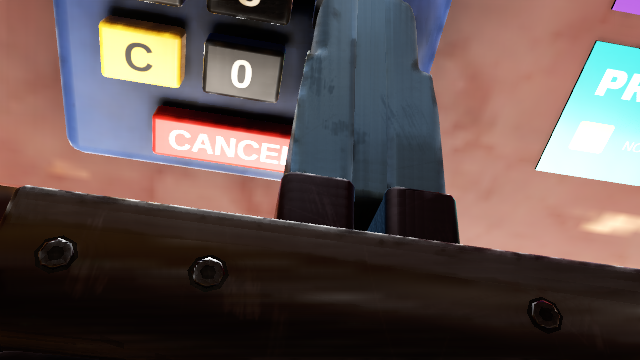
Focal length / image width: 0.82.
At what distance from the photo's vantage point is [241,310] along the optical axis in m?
0.062

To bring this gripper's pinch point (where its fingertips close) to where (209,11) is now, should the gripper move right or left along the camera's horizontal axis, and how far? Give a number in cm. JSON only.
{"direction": "left", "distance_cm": 3.7}

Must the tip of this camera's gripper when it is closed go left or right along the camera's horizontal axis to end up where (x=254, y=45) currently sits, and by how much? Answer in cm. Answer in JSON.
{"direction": "left", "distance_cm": 2.6}

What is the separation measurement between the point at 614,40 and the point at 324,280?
0.551ft

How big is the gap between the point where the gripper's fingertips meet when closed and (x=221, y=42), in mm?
38

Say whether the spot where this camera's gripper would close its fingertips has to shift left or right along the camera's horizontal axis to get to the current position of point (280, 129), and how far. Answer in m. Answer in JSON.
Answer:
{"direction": "left", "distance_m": 0.020}

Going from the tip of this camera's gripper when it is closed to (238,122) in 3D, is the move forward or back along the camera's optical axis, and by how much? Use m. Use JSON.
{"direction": "forward", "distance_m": 0.030}

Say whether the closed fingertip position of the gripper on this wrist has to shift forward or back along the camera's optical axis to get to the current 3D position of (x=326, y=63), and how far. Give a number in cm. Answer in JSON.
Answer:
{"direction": "back", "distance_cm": 3.1}

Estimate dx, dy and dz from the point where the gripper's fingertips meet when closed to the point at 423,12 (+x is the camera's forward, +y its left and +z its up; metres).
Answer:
(0.016, -0.020, 0.016)

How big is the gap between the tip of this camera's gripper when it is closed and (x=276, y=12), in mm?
25

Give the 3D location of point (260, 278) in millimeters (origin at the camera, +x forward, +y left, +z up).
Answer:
(64, 7, -12)

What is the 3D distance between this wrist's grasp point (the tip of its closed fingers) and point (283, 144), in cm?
4.1

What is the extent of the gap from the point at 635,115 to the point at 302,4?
13.8cm

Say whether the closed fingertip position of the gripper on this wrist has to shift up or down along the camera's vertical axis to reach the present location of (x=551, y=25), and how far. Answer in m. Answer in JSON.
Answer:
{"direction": "up", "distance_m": 0.023}

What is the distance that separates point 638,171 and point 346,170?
0.589ft

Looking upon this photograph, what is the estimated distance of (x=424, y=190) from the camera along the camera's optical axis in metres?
0.083

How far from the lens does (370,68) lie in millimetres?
99

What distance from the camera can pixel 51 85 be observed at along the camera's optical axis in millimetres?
193

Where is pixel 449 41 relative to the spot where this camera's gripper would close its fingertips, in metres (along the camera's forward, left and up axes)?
(0.056, -0.037, 0.019)

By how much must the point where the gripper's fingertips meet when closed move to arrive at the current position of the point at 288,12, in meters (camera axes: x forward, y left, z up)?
(0.009, 0.016, 0.014)
